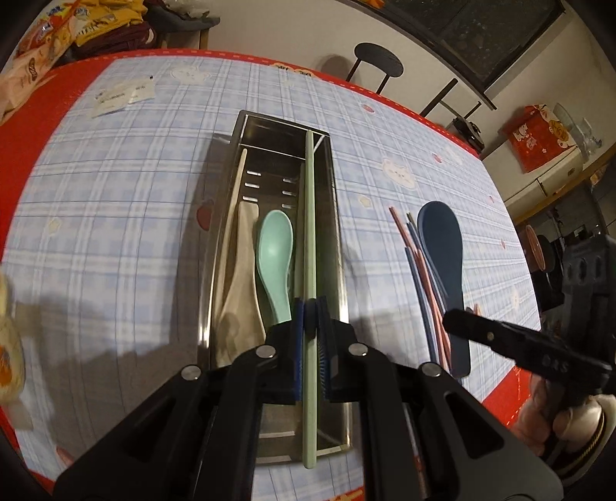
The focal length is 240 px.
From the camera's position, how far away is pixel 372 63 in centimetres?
80.3

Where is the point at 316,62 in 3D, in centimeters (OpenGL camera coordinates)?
(4.1, 93.4, -93.1)

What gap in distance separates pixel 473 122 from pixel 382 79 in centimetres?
93.1

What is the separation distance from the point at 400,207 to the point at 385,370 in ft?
0.87

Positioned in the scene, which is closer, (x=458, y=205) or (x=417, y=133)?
(x=458, y=205)

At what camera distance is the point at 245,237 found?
16.5 cm

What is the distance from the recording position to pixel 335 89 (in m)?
0.38

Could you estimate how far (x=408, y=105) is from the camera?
1.24 metres

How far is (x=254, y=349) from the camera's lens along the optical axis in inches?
3.06

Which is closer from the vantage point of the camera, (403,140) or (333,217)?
(333,217)

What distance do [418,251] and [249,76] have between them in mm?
359

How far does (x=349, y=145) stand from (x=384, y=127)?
0.14 metres

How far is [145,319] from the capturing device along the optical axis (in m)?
0.14

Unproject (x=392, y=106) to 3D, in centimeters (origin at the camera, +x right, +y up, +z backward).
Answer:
(19.8, 32.9, -45.8)

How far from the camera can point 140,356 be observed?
122 mm

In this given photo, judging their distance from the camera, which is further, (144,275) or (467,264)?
(467,264)

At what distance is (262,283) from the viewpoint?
0.531 ft

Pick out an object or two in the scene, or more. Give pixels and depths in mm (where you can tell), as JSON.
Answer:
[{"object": "beige spoon", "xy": [241, 285], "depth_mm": 154}, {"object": "beige chopstick", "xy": [233, 200]}, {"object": "steel utensil tray", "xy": [333, 200], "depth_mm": 192}, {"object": "pale green chopstick", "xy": [310, 216], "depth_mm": 146}, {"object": "mint spoon", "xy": [274, 254], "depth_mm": 168}, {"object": "stool", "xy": [379, 63], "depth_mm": 793}]
